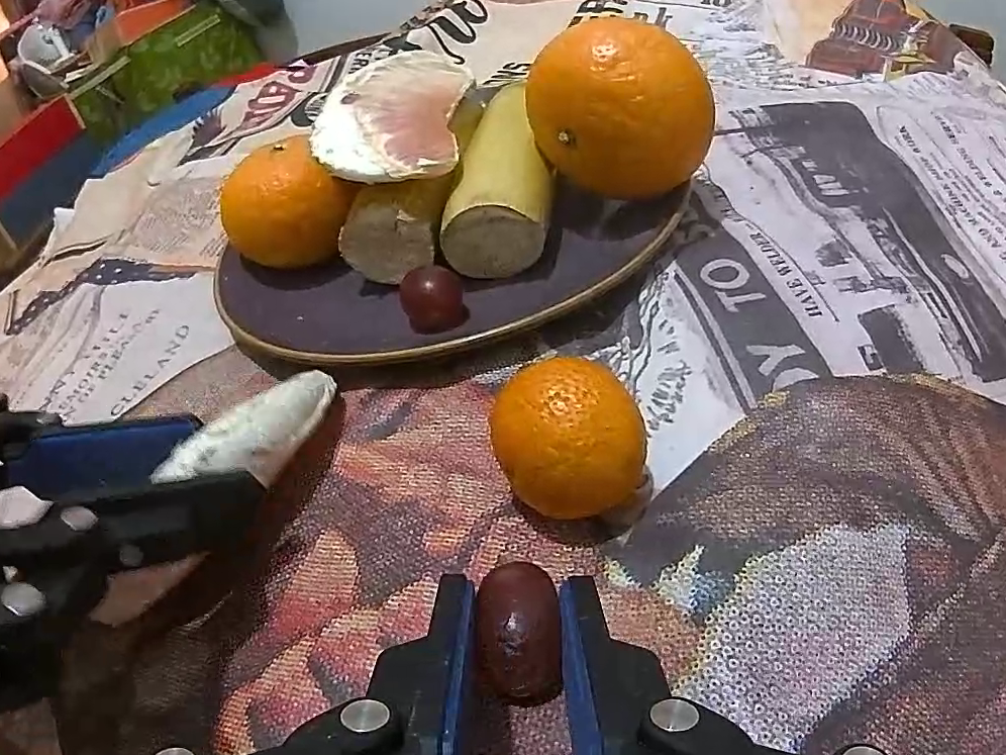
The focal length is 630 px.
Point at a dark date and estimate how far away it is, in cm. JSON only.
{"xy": [517, 631], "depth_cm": 11.6}
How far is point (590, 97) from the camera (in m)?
0.17
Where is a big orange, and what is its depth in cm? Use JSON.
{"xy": [617, 105], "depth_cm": 17.1}
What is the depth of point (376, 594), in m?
0.14
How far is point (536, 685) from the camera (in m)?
0.12
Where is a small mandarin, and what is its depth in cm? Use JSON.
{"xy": [567, 439], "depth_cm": 13.0}
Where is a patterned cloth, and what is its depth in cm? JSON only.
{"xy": [930, 282], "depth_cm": 17.9}
